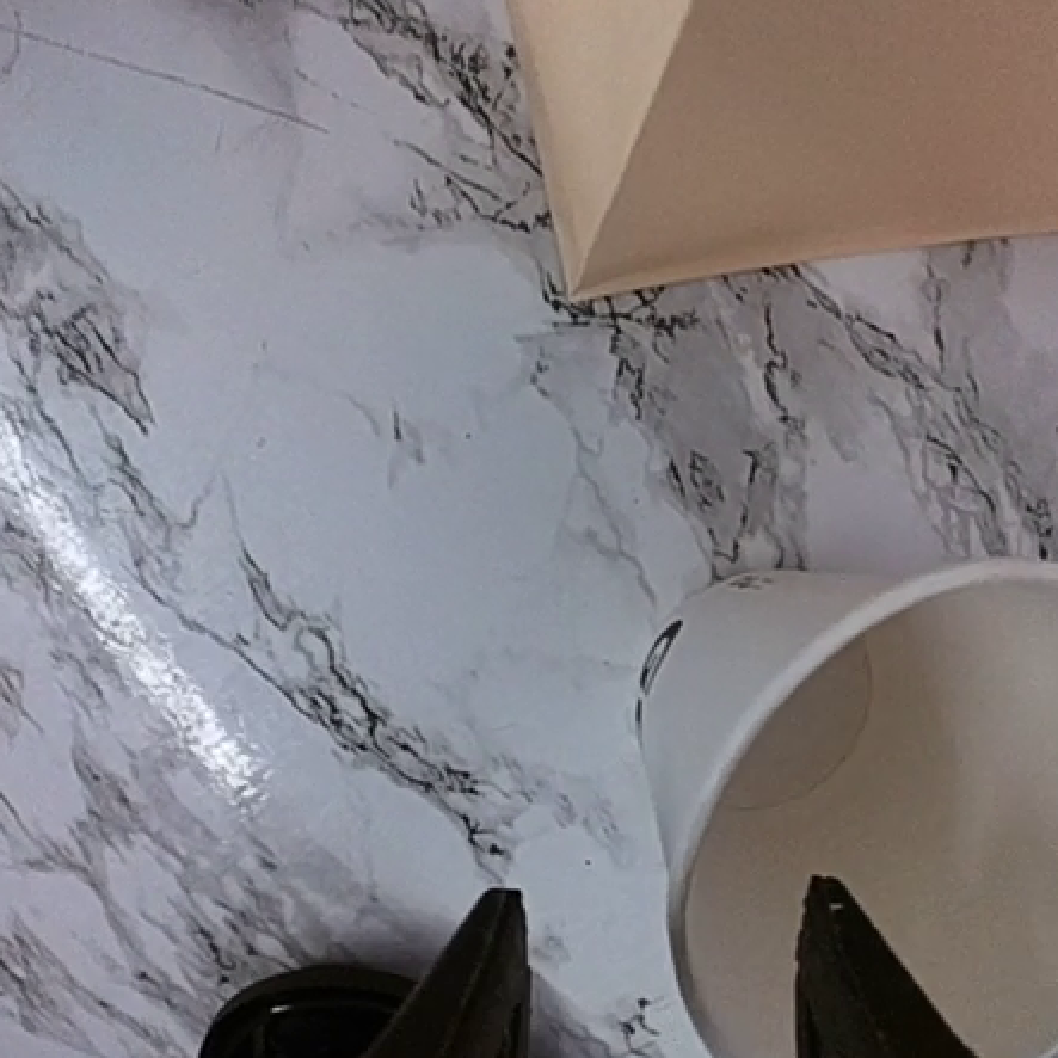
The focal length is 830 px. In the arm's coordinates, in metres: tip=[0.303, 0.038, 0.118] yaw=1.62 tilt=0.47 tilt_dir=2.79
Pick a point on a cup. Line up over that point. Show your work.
Cup: pixel (968, 741)
Spot straight below the gripper: (573, 711)
Error right in the picture ≈ 0.075 m
Error up in the picture ≈ 0.002 m
Picture right, in the arm's axes = (cos(yaw), sin(yaw)) = (cos(1.62), sin(1.62)) = (-0.049, 0.999)
Picture up, in the arm's axes = (-sin(yaw), cos(yaw)) = (-0.999, -0.049)
Move = error right * picture right + error up * picture up = 0.075 * (-0.049, 0.999) + 0.002 * (-0.999, -0.049) = (-0.006, 0.075) m
Target = tip + move = (0.303, 0.038) + (-0.006, 0.075) = (0.297, 0.113) m
Length of the move = sqrt((-0.006)^2 + 0.075^2) = 0.075 m
Lined up to begin with (within 0.02 m)? 0.075 >= 0.02, so no
